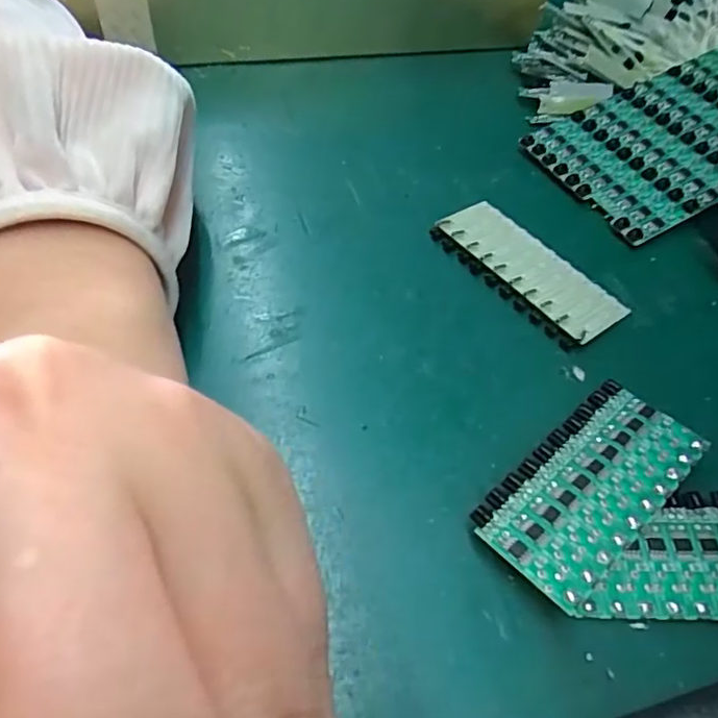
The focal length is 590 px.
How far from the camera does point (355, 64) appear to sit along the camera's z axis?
34.2cm

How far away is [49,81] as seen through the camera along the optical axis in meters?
0.17

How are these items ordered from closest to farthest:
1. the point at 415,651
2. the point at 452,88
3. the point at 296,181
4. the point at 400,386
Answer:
the point at 415,651
the point at 400,386
the point at 296,181
the point at 452,88

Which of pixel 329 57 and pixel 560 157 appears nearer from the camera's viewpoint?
pixel 560 157

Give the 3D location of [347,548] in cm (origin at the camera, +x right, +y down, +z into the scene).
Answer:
(-0.4, 5.7, 18.0)

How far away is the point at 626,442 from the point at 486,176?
0.15 m

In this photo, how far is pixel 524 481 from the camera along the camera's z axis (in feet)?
0.61

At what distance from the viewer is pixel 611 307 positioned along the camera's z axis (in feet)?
0.78

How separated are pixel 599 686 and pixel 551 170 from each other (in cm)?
21.4

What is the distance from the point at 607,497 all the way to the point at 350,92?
0.818ft

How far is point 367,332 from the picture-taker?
225 mm

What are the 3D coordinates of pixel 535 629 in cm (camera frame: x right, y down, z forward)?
(4.9, 7.6, 17.0)

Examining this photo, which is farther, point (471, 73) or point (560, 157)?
point (471, 73)

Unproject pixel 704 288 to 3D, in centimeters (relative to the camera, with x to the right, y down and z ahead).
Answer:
(14.3, -2.9, 24.8)

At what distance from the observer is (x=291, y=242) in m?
0.25

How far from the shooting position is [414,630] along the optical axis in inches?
6.64

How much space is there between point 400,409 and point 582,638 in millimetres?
86

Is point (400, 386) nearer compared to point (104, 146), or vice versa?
point (104, 146)

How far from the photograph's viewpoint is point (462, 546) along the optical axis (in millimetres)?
181

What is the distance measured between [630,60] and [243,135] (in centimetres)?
20.8

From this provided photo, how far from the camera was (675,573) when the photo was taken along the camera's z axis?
177 mm

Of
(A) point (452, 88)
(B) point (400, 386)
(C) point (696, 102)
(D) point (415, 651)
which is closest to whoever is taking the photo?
(D) point (415, 651)

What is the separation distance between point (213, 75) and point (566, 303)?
23.0 cm
